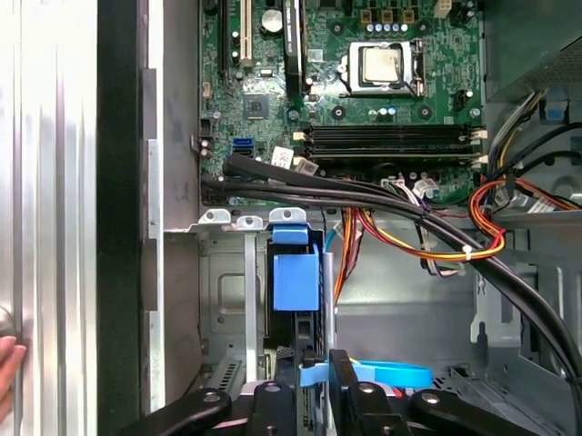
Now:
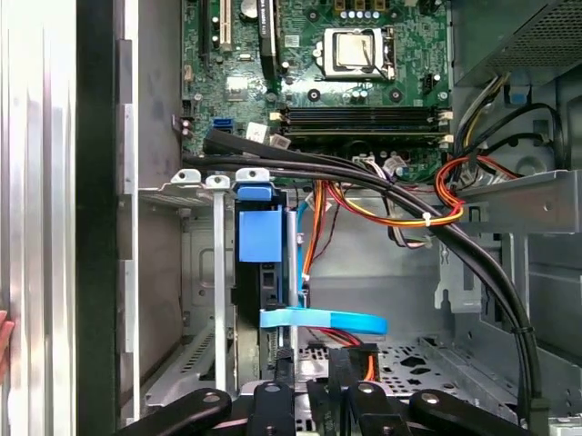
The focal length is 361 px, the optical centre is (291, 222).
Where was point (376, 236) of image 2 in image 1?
[403, 258]
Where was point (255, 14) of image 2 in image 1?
[276, 29]
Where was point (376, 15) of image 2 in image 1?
[404, 28]
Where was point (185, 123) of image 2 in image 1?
[204, 144]
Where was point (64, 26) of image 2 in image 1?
[77, 41]
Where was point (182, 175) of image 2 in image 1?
[210, 216]
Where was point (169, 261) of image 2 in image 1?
[188, 289]
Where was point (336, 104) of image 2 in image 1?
[361, 122]
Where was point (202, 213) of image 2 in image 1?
[221, 237]
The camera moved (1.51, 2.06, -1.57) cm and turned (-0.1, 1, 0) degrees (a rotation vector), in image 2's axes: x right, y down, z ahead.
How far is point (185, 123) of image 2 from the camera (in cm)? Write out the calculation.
Same point in image 1: (204, 144)
Lens distortion: small
Without the rotation = (204, 144) rotated by (0.1, -1, 0) degrees = (197, 143)
Shift in y = 143 - 123 = 20 px
Pixels from centre = 143 - 222 = -79 px
Depth = (focal length * move down - pixels from centre * move ahead) / shift = (361 * 2.06 - (-79) * (-1.57)) / 20 = (743.66 - 124.03) / 20 = 619.63 / 20 = 31.0 cm
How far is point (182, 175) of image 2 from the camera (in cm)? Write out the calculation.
Same point in image 1: (210, 216)
Lens distortion: small
Without the rotation = (210, 216) rotated by (0.1, -1, 0) degrees = (203, 215)
Shift in y = 215 - 175 = 40 px
Pixels from centre = 215 - 222 = -7 px
Depth = (focal length * move down - pixels from centre * move ahead) / shift = (361 * 2.06 - (-7) * (-1.57)) / 40 = (743.66 - 10.99) / 40 = 732.67 / 40 = 18.3 cm
